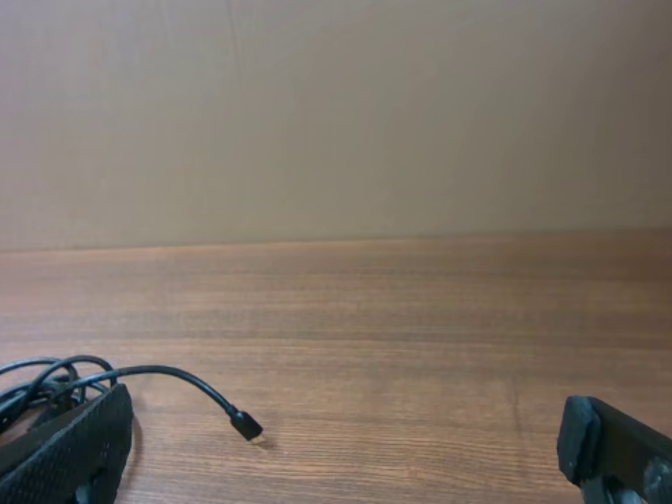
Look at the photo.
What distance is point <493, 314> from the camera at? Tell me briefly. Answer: Point <493, 314> lies at roughly 44.3 cm from the camera.
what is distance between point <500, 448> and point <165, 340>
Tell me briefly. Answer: Going straight from point <500, 448> to point <165, 340> covers 33.1 cm.
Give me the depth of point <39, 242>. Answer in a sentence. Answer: In this image, the depth of point <39, 242> is roughly 73.7 cm.
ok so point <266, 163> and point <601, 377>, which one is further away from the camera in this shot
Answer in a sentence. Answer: When point <266, 163> and point <601, 377> are compared by camera distance, the farther is point <266, 163>.
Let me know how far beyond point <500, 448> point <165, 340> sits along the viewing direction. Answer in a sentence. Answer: The depth offset of point <165, 340> relative to point <500, 448> is 16.5 cm.
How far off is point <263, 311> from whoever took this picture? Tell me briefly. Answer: In camera coordinates, point <263, 311> has a depth of 49.6 cm.
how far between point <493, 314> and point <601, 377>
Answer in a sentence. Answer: Measured in 3D, the distance from point <493, 314> to point <601, 377> is 11.4 cm.
